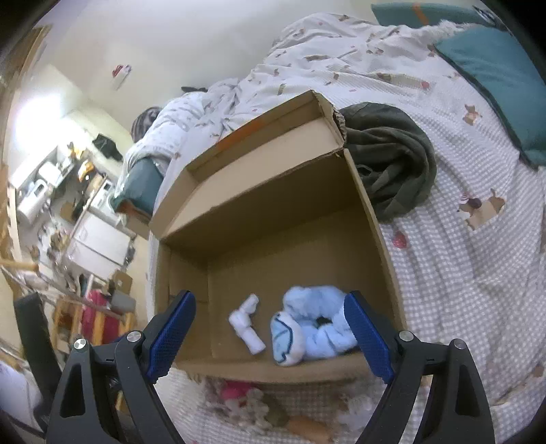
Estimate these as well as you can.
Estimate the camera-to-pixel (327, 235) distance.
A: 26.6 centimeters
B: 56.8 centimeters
A
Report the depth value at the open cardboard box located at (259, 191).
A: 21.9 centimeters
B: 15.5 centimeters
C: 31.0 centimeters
A
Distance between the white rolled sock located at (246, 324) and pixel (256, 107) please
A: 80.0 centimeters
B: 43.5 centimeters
A
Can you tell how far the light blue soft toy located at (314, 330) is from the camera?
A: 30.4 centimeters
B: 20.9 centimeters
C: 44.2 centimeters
B
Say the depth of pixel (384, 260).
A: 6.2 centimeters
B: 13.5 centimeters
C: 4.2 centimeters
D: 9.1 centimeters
B
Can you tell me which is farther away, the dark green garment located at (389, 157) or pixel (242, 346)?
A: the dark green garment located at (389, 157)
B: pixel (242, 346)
B
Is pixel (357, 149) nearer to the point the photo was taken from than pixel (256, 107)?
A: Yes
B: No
A
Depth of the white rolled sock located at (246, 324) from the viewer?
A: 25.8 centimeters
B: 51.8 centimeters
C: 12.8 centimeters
A
